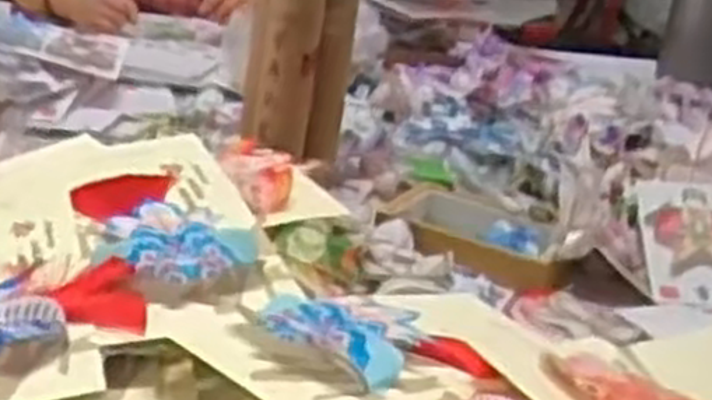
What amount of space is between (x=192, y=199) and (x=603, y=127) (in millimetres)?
609

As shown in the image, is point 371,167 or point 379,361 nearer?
point 379,361

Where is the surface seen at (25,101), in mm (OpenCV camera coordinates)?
(-390, -117, 1285)

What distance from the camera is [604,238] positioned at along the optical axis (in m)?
1.172

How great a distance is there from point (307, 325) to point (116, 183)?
326 millimetres

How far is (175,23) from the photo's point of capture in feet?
6.069

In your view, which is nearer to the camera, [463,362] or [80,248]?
[463,362]

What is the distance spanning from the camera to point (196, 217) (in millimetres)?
927

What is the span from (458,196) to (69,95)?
49.7 centimetres

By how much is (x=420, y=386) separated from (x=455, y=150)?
0.666m

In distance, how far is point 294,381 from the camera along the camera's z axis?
70.9 centimetres

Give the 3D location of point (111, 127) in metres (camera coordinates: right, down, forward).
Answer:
(-0.300, -0.089, 1.345)

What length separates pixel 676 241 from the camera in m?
1.139

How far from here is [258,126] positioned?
1.210 meters

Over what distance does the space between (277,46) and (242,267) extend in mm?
361

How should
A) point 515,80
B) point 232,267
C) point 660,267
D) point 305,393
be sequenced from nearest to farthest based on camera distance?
point 305,393 < point 232,267 < point 660,267 < point 515,80

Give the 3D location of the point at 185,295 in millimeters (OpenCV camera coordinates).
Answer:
(-132, 74, 856)

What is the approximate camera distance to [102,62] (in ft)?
4.659

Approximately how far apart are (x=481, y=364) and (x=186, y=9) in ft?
4.516

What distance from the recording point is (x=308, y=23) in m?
1.172

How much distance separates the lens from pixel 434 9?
5.812 feet

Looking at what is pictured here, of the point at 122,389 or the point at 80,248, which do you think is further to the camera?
the point at 80,248

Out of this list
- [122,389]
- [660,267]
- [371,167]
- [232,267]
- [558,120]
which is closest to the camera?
[122,389]
